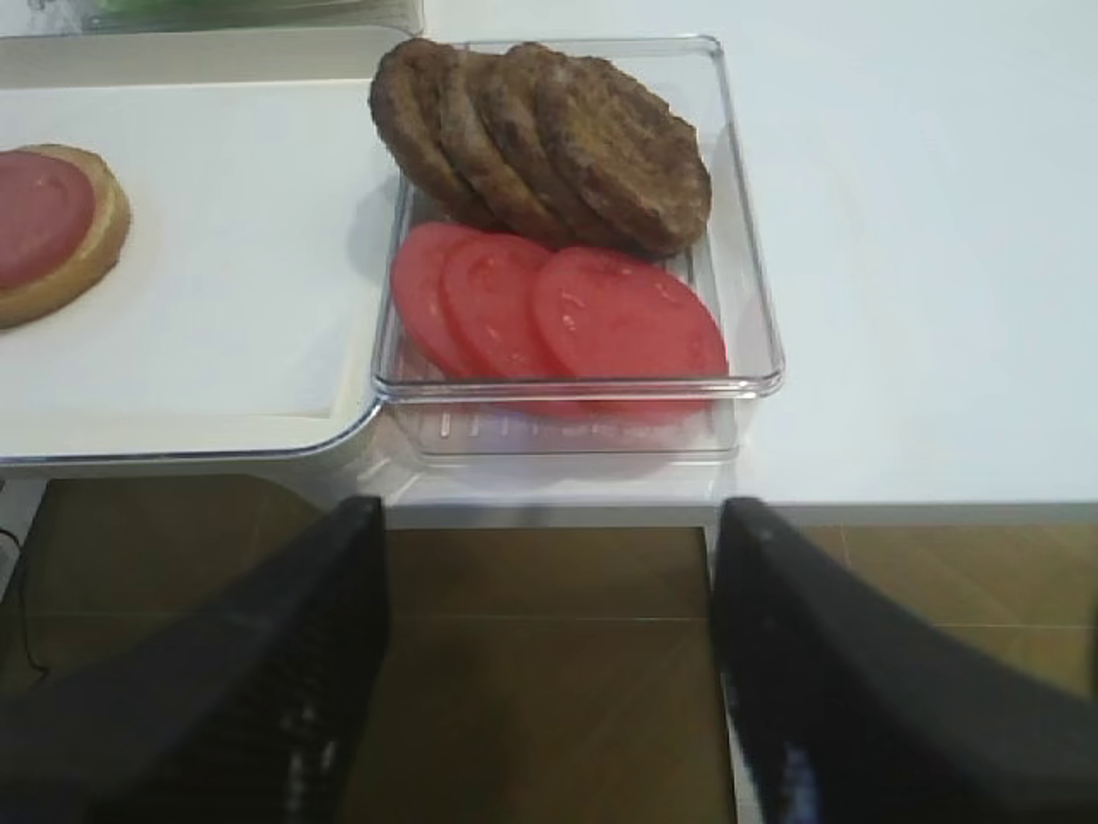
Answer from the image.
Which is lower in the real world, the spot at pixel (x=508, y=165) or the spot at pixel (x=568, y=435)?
spot at pixel (x=568, y=435)
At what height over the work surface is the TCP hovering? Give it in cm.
15
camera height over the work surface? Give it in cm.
26
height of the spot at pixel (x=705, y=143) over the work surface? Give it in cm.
2
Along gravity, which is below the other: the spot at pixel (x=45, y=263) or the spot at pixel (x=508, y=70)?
spot at pixel (x=45, y=263)
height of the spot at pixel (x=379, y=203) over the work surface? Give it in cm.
0
